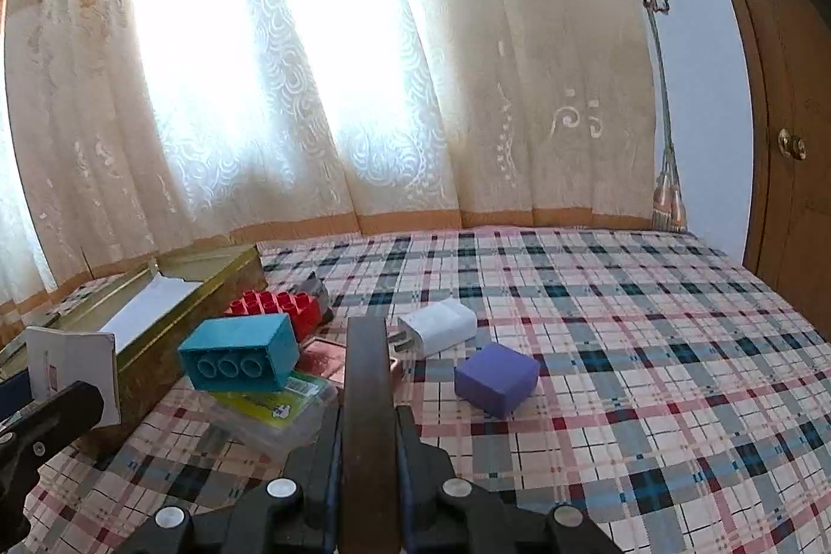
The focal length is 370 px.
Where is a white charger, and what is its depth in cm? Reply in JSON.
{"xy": [437, 325], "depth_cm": 25.0}
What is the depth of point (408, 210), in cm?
48.9
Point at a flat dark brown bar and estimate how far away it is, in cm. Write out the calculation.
Pixel: (369, 424)
Opposite edges: (341, 445), (397, 445)
Apparent span = 397 - 341 = 56 px
Real span ~ 1.5 cm
Depth = focal length * real span / apparent span = 370 * 1.5 / 56 = 9.9 cm
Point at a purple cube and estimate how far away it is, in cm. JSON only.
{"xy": [497, 380], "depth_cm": 19.4}
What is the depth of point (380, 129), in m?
0.426
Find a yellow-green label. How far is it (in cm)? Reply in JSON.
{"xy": [275, 406], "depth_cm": 19.2}
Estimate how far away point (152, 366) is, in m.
0.247
